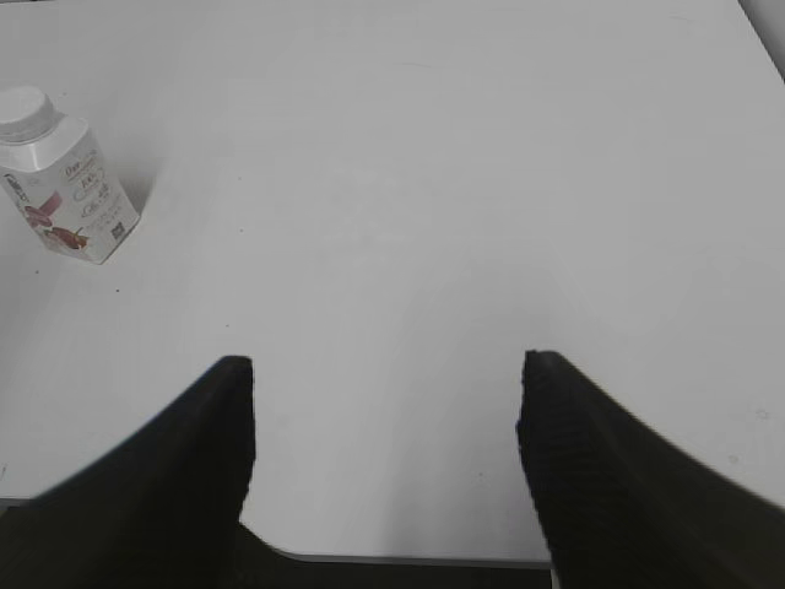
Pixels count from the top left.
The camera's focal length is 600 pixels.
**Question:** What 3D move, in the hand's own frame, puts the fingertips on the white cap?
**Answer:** Left by 21.0 cm, up by 0.8 cm and forward by 27.4 cm.

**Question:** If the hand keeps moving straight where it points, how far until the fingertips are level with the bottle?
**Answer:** 27.6 cm.

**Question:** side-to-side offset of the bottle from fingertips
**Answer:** Left by 20.3 cm.

